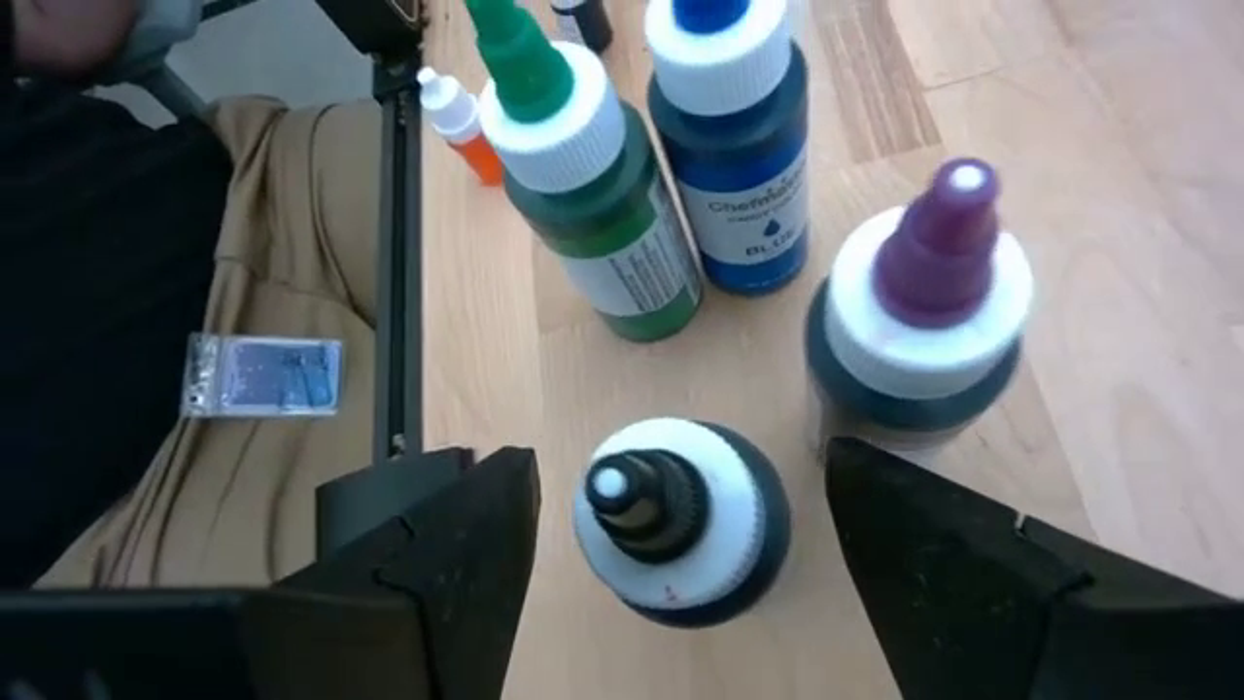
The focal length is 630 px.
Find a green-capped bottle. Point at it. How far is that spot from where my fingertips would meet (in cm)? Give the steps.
Where the fingertips would meet: at (686, 460), depth ≈ 10.9 cm
Green-capped bottle: at (586, 175), depth ≈ 12.8 cm
Ahead = object depth − fingertip depth = 12.8 − 10.9 = 1.9 cm
Right of the fingertips ≈ -1.9 cm
Down from the fingertips ≈ -5.5 cm
Distance = √(ahead² + right² + down²) = √(1.9² + (-1.9)² + (-5.5)²) = 6.1 cm
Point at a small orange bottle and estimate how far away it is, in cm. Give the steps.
Location: (457, 119)
Edges: (432, 68), (490, 185)
Size in the image = √((490 − 432)² + (185 − 68)²) = 131 px
Physical size ≈ 4.6 cm
Depth = focal length × physical size ÷ size in the image = 630 × 4.6 ÷ 131 = 22.1 cm
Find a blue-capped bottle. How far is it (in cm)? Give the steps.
Location: (735, 137)
Edges: (665, 148), (805, 146)
Size in the image = √((805 − 665)² + (148 − 146)²) = 140 px
Physical size ≈ 3.2 cm
Depth = focal length × physical size ÷ size in the image = 630 × 3.2 ÷ 140 = 14.4 cm
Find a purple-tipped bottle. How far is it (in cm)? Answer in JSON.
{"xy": [924, 319], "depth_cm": 8.8}
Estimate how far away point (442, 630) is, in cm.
6.4
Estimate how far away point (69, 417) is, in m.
0.434
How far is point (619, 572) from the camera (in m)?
0.094
